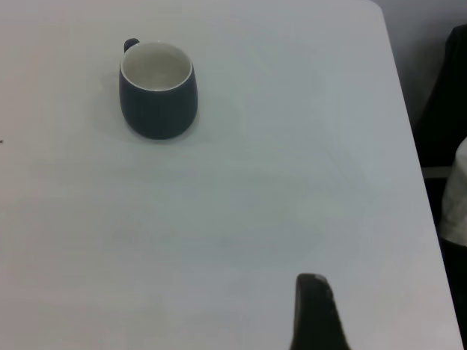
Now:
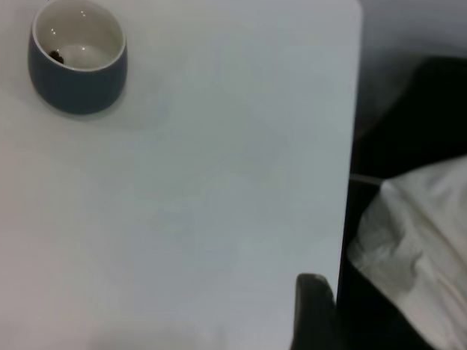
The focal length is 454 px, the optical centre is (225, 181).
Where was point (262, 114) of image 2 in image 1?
[320, 100]
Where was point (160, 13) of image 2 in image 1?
[212, 48]
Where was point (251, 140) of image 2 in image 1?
[317, 122]
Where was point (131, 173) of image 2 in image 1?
[221, 169]
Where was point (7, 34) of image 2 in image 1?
[101, 92]
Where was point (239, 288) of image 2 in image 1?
[345, 243]
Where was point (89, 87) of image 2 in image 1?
[173, 103]
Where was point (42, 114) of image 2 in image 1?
[140, 141]
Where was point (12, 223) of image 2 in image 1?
[137, 225]
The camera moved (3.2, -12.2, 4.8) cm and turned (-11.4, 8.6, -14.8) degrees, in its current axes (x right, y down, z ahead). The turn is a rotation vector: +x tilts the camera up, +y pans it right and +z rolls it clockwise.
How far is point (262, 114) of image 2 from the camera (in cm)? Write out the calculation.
Same point in image 1: (320, 100)
Lens distortion: small
Without the rotation = (320, 100) rotated by (11.4, -8.6, 14.8) degrees = (284, 26)
Parallax in y = 26 - 114 = -88 px
Pixels from centre = 26 - 181 = -155 px
Depth = (focal length × move down - pixels from centre × move ahead) / parallax = (454 × (-12.2) - (-155) × 4.8) / (-88) = (-5538.8 - (-744)) / (-88) = -4794.8 / (-88) = 54.5 cm
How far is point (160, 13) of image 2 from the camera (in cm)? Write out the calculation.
Same point in image 1: (212, 48)
Lens distortion: small
Without the rotation = (212, 48) rotated by (11.4, -8.6, 14.8) degrees = (190, -67)
Parallax in y = -67 - 13 = -80 px
Pixels from centre = -67 - 181 = -248 px
Depth = (focal length × move down - pixels from centre × move ahead) / parallax = (454 × (-12.2) - (-248) × 4.8) / (-80) = (-5538.8 - (-1190.4)) / (-80) = -4348.4 / (-80) = 54.4 cm
